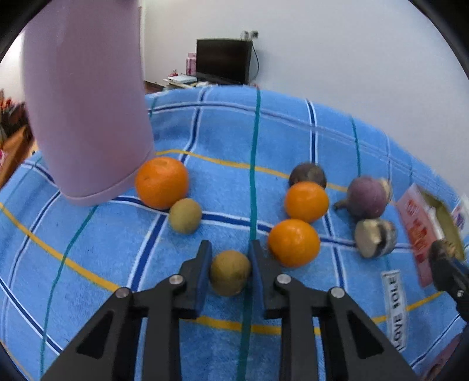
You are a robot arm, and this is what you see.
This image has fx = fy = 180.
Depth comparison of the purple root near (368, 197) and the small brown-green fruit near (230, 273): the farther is the purple root.
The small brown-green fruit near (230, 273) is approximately 2.3 centimetres in width.
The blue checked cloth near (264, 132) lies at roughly 21.2 centimetres from the camera.
